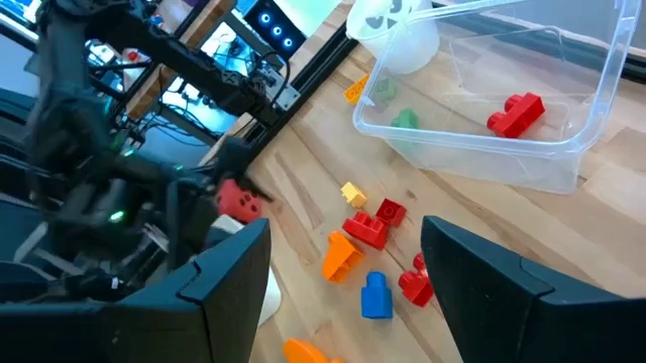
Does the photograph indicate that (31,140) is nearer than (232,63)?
Yes

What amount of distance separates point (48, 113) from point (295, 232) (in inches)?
15.45

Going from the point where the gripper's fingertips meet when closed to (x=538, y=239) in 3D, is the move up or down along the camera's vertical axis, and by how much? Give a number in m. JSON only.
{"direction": "down", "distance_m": 0.050}

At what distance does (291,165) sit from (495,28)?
1.436 ft

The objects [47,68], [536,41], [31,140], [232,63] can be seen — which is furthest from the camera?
[232,63]

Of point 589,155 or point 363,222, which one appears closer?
point 589,155

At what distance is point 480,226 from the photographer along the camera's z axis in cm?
42.0

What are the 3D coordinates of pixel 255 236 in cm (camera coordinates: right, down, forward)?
(-1.8, 1.5, 8.9)

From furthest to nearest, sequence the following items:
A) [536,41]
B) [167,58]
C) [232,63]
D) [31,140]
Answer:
[232,63], [167,58], [536,41], [31,140]

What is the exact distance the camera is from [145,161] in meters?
0.38

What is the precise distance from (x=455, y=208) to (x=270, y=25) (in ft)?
7.09

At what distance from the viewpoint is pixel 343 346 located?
460 millimetres

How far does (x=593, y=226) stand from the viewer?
0.35 metres

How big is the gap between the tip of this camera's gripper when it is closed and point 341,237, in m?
0.40

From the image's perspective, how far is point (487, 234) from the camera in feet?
1.35

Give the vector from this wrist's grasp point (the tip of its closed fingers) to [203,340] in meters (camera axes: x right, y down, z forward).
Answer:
(-0.032, 0.010, -0.051)

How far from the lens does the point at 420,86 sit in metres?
0.58

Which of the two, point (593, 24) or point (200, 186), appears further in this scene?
point (593, 24)

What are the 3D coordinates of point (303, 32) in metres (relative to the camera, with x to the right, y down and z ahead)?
(-0.124, -1.042, 2.312)

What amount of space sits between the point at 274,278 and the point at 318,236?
0.369ft

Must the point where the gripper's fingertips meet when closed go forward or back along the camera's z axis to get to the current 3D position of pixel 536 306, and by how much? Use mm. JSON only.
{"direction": "back", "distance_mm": 51}

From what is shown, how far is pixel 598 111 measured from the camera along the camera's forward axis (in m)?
0.27

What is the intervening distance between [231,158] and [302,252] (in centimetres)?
23.2

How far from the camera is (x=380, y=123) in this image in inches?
19.90

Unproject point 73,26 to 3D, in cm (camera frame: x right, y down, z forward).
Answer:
(-31.2, -19.4, 41.1)

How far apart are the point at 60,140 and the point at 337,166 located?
40.8cm

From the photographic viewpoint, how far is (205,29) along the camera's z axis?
59.39 inches
